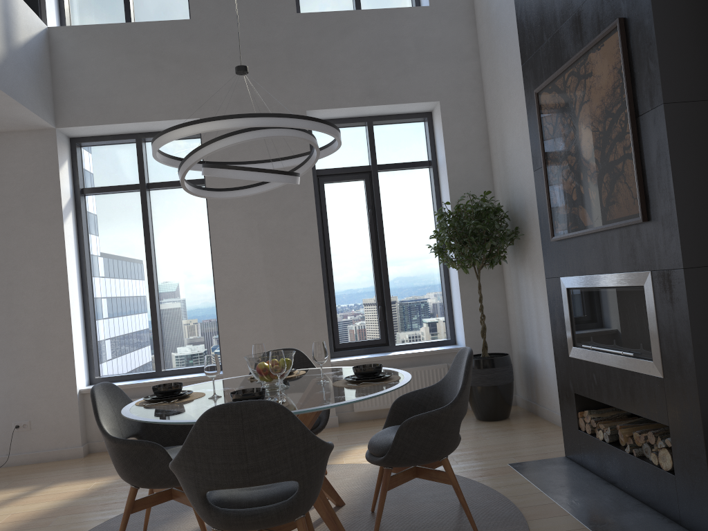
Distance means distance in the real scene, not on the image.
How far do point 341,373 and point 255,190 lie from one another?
120 centimetres

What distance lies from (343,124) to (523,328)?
2.69 metres

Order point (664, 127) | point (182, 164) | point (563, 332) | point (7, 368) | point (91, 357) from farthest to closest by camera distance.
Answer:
point (91, 357) → point (7, 368) → point (563, 332) → point (182, 164) → point (664, 127)

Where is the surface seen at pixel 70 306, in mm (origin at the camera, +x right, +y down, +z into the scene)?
(-2572, 373, 5555)

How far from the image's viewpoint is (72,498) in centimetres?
428

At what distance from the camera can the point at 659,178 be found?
279cm

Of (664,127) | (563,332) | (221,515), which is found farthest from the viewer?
(563,332)

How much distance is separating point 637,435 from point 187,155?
272 cm

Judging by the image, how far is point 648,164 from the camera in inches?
113

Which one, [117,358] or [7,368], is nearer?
[7,368]

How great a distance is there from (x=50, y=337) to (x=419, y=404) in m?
3.73

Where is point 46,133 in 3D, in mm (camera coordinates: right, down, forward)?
(-2814, -1212, 5613)

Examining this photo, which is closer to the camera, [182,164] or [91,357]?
[182,164]

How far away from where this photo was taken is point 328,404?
2.64 metres

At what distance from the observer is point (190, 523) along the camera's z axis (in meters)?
3.54

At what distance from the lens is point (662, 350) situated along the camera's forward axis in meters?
2.89

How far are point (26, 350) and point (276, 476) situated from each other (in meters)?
4.17

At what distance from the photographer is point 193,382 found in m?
5.77

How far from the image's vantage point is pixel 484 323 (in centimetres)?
546

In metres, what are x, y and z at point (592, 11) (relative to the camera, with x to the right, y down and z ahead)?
(1.26, -1.34, 3.23)

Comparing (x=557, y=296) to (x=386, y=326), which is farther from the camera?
(x=386, y=326)

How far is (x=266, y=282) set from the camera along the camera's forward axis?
5.73m

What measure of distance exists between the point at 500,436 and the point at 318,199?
285 centimetres
